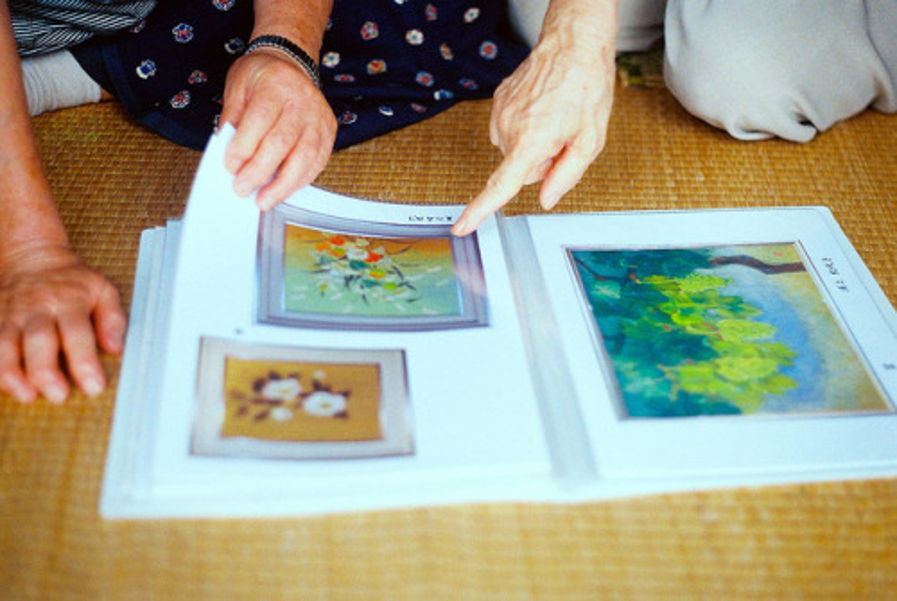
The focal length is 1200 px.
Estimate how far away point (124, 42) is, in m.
1.064
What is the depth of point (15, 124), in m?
0.885
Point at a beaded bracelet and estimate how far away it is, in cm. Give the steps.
Position in the image: (289, 52)
Endpoints: (255, 38), (320, 74)
Size in pixels = sqrt((320 - 255)^2 + (74 - 38)^2) = 74 px
Physical size ≈ 6.0 cm
Distance = focal length * physical size / size in pixels = 1200 * 6.0 / 74 = 97.3 cm
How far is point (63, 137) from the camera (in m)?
1.075
